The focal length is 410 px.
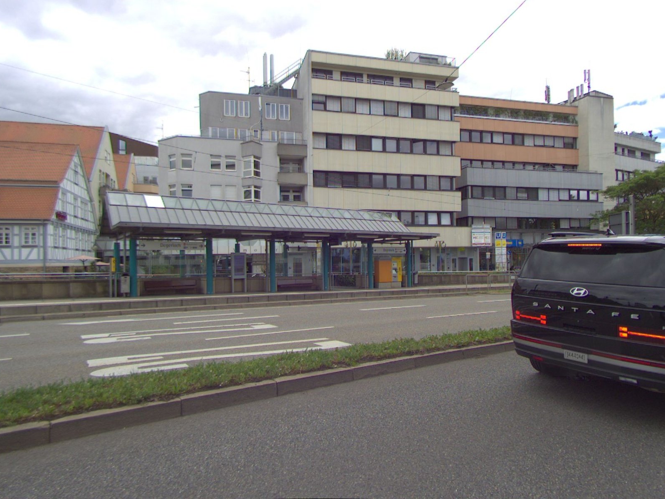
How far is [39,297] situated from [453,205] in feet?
130

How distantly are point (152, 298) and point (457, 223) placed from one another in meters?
45.3

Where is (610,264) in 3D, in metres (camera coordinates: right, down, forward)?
(3.65, 0.19, 5.46)

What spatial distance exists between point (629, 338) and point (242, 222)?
1992cm

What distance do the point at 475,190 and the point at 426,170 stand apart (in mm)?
10762

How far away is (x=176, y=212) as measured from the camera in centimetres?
2053

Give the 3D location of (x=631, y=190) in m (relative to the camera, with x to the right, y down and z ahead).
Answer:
(31.71, -6.03, 44.22)

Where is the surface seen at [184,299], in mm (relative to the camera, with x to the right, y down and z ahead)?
(-6247, 2015, 17083)

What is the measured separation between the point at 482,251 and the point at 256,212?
144 feet

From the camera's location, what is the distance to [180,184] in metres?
39.6

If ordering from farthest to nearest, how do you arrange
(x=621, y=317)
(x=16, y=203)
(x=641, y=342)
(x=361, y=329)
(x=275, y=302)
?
(x=16, y=203), (x=275, y=302), (x=361, y=329), (x=621, y=317), (x=641, y=342)

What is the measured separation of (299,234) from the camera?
23.1m

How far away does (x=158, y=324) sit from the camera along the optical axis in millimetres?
10152

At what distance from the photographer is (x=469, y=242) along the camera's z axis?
153 ft

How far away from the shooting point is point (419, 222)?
149 ft

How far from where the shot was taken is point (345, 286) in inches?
1070

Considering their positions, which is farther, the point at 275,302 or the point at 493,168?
the point at 493,168

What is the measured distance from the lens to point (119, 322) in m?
10.7

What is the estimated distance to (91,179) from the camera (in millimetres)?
42825

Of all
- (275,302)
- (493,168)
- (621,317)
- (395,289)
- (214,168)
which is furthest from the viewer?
(493,168)

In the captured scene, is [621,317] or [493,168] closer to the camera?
[621,317]

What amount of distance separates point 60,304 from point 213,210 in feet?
29.5

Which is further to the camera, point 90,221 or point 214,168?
point 214,168
